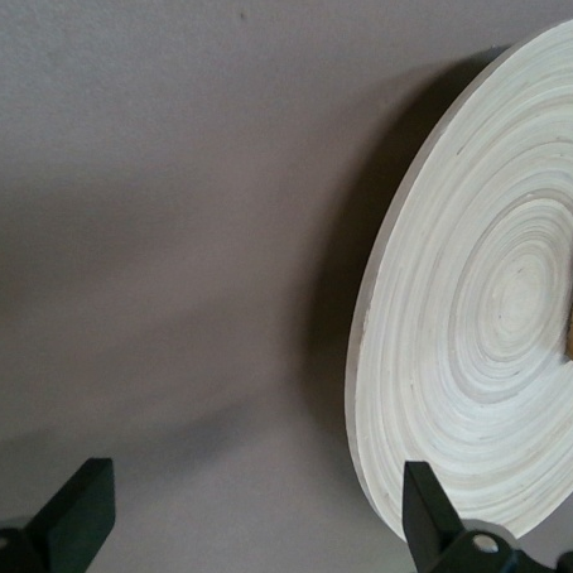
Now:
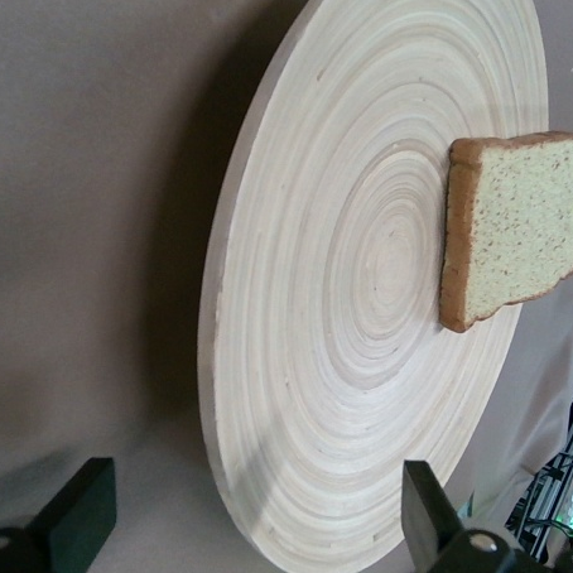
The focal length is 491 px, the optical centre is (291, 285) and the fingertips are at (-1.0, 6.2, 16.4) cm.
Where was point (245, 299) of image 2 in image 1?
[385, 315]
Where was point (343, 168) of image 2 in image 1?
[477, 216]
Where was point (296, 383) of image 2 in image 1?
[420, 386]
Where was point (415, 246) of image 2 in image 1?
[545, 282]
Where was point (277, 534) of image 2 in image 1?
[390, 500]
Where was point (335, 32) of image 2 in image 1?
[475, 118]
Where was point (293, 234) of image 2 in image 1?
[428, 269]
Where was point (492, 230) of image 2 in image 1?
out of view
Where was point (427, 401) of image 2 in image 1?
[545, 427]
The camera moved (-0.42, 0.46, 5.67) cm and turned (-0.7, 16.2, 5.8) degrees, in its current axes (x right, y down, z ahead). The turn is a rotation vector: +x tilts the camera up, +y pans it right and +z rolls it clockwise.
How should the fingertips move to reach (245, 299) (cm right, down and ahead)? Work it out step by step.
Same point in image 1: (385, 315)
Lens distortion: small
With the camera's turn undone = (385, 315) rotated by (0.7, -16.2, -5.8) degrees = (247, 306)
Shift in y = 306 - 299 = 7 px, too small to triangulate
Depth by eye ≈ 14.9 cm
Right of the camera = (x - centre x) × depth / focal length = (245 - 291) × 14.9 / 491 = -1.4 cm
Down from the camera = (y - centre y) × depth / focal length = (299 - 285) × 14.9 / 491 = 0.4 cm
From the fingertips = (right, down, depth) - fingertips = (-1.4, 0.4, 14.9) - (-1.0, 6.2, 16.4) = (-0.4, -5.8, -1.5) cm
Is that point where the fingertips would close? no
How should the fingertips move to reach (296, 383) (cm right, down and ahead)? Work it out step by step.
Same point in image 1: (420, 386)
Lens distortion: small
With the camera's turn undone = (420, 386) rotated by (0.7, -16.2, -5.8) degrees = (287, 370)
Shift in y = 370 - 383 = -13 px
Pixels from centre = 370 - 285 = 85 px
Depth = (focal length × move down - pixels from centre × move ahead) / shift = (491 × 0.46 - 85 × 5.67) / (-13) = (225.86 - 481.95) / (-13) = -256.09 / (-13) = 19.7 cm
Right of the camera = (x - centre x) × depth / focal length = (296 - 291) × 19.7 / 491 = 0.2 cm
Down from the camera = (y - centre y) × depth / focal length = (383 - 285) × 19.7 / 491 = 3.9 cm
From the fingertips = (right, down, depth) - fingertips = (0.2, 3.9, 19.7) - (-1.0, 6.2, 16.4) = (1.2, -2.3, 3.3) cm
Is that point where the fingertips would close? no
